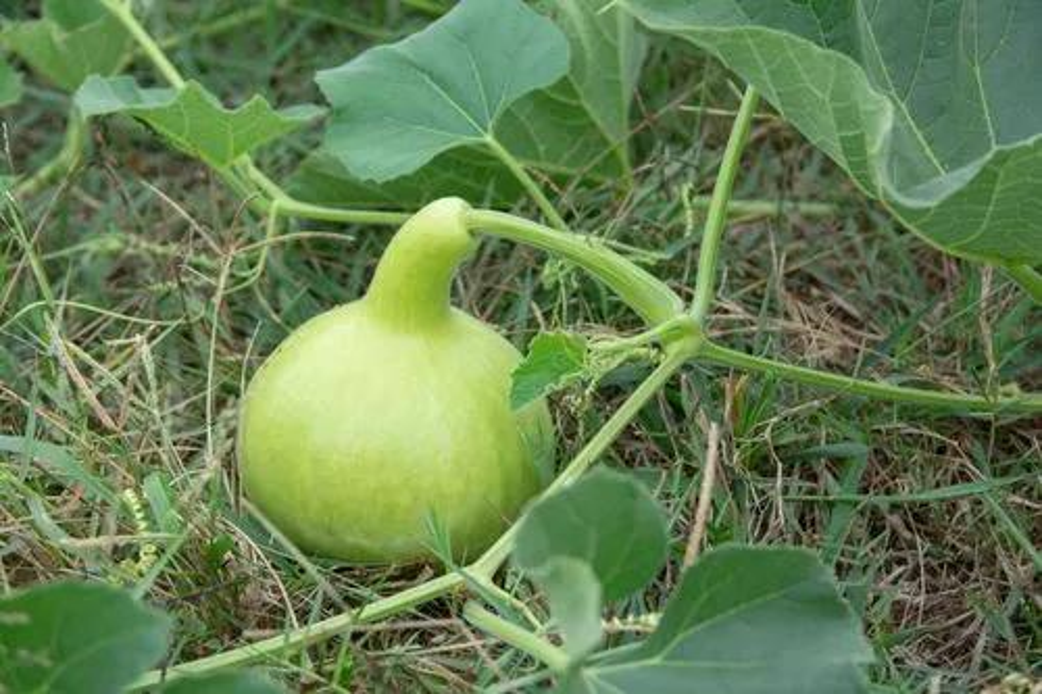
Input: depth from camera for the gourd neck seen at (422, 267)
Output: Estimated at 5.1 ft.
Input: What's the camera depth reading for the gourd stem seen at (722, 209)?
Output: Looks like 5.3 ft.
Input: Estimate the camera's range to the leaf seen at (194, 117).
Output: Looks like 5.6 ft.
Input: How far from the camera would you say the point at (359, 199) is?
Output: That's 6.2 ft.
